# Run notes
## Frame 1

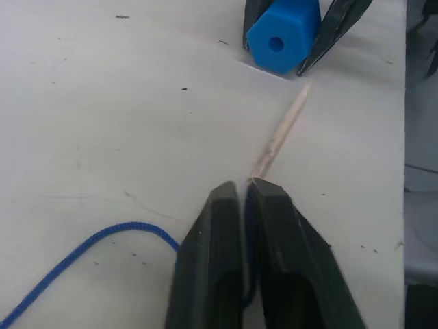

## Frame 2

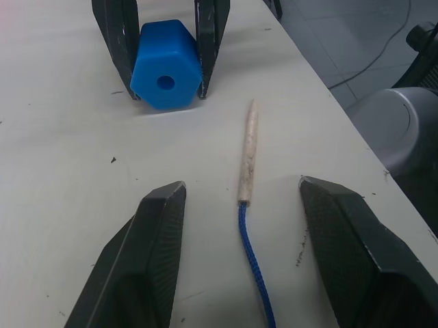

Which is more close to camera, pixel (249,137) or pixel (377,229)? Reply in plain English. Pixel (377,229) is the nearer one.
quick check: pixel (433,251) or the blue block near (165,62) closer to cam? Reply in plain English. Pixel (433,251), I think.
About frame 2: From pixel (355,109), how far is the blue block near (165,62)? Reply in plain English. I get 10.4 inches.
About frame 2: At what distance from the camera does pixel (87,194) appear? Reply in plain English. It's about 4.2 inches away.
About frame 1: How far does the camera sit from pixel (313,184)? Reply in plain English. Looks like 4.1 inches.
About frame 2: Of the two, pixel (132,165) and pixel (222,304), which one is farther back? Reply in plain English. Pixel (132,165).
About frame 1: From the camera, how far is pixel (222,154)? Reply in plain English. About 4.5 inches.
